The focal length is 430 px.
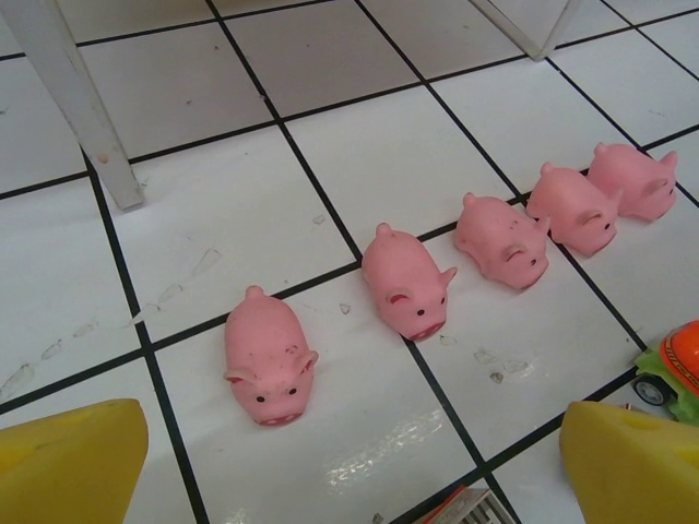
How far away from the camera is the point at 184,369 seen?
17.2 cm

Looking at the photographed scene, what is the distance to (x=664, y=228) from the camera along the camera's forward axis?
23.8 centimetres

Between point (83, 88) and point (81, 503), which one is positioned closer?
point (81, 503)

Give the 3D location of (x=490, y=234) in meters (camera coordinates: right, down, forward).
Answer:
(0.064, -0.014, 0.193)

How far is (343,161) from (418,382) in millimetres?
123

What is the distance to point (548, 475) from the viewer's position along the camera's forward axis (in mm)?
168

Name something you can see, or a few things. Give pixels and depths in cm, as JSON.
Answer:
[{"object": "white tiled table", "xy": [218, 218], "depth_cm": 20.8}]

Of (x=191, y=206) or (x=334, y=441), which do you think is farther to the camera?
(x=191, y=206)

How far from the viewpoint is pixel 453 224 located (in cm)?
22.2

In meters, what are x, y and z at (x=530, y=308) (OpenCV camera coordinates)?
(0.086, 0.021, 0.203)

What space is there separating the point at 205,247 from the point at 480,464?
14.9 cm

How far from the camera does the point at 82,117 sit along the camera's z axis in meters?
0.156

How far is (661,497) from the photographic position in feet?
0.216

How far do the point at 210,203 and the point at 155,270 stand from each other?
42mm

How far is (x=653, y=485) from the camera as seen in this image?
0.067m

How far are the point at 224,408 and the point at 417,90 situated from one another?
216 millimetres

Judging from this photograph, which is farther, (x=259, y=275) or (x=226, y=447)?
(x=259, y=275)

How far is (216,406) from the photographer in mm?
167
